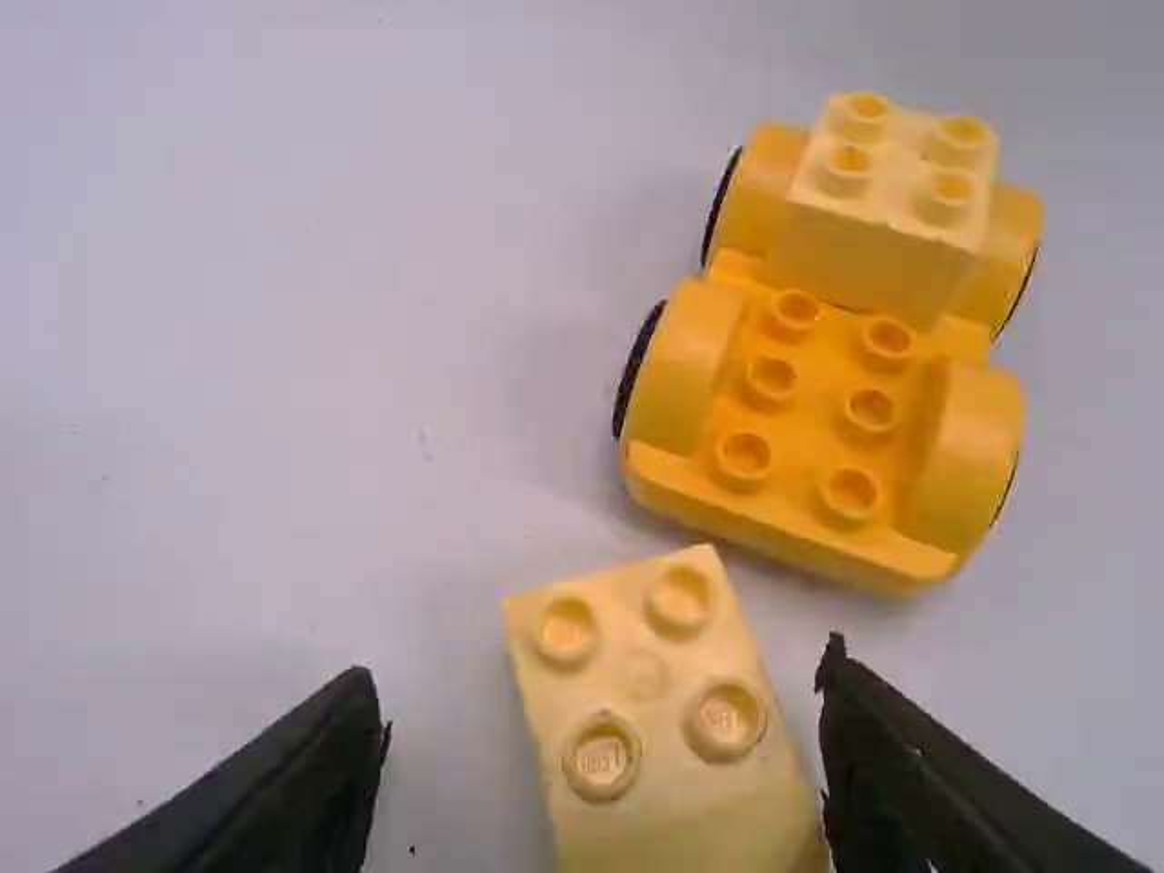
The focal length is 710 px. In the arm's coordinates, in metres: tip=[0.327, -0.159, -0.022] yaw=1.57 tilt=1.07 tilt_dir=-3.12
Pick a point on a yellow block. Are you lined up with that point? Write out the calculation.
Yellow block: at (670, 728)
Where the gripper would land, going straight down: (601, 701)
Gap right in the picture ~ 0.008 m
Gap up in the picture ~ -0.005 m
Picture right, in the arm's axes = (cos(yaw), sin(yaw)) = (cos(1.57), sin(1.57)) = (0.001, 1.000)
Picture up, in the arm's axes = (-sin(yaw), cos(yaw)) = (-1.000, 0.001)
Move = gap right * picture right + gap up * picture up = 0.008 * (0.001, 1.000) + (-0.005) * (-1.000, 0.001) = (0.005, 0.008) m
New position = tip + move = (0.327, -0.159) + (0.005, 0.008) = (0.332, -0.151) m
Distance to move = sqrt(0.005**2 + 0.008**2) = 0.009 m
Lined up (within 0.02 m)? 0.009 < 0.02, so yes
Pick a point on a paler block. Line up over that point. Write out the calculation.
Paler block: at (886, 202)
Where the gripper would land, going straight down: (601, 701)
Gap right in the picture ~ 0.047 m
Gap up in the picture ~ 0.072 m
Picture right, in the arm's axes = (cos(yaw), sin(yaw)) = (cos(1.57), sin(1.57)) = (0.001, 1.000)
Picture up, in the arm's axes = (-sin(yaw), cos(yaw)) = (-1.000, 0.001)
Move = gap right * picture right + gap up * picture up = 0.047 * (0.001, 1.000) + 0.072 * (-1.000, 0.001) = (-0.072, 0.047) m
New position = tip + move = (0.327, -0.159) + (-0.072, 0.047) = (0.255, -0.112) m
Distance to move = sqrt((-0.072)**2 + 0.047**2) = 0.086 m
Lined up already (within 0.02 m)? 0.086 >= 0.02, so no
